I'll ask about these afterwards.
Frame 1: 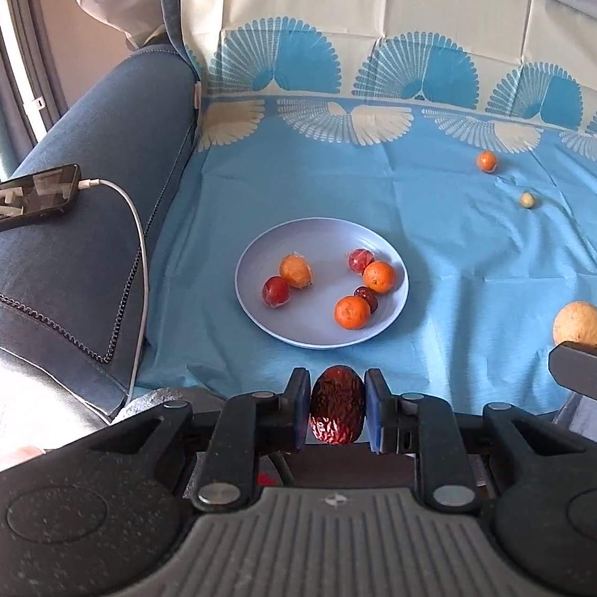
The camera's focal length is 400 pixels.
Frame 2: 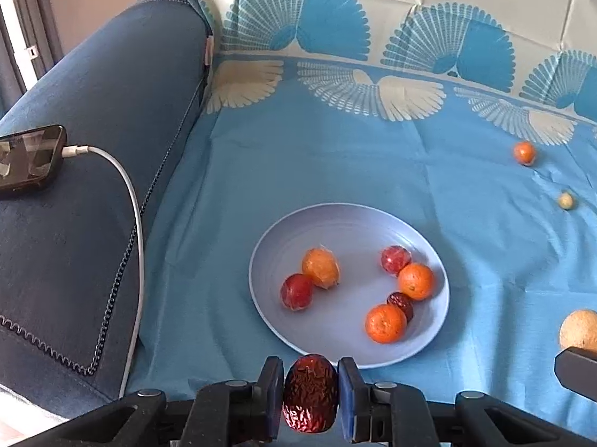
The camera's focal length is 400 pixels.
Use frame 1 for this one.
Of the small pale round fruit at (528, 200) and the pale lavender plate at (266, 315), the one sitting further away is the small pale round fruit.
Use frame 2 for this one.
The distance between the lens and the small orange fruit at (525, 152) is 545 mm.
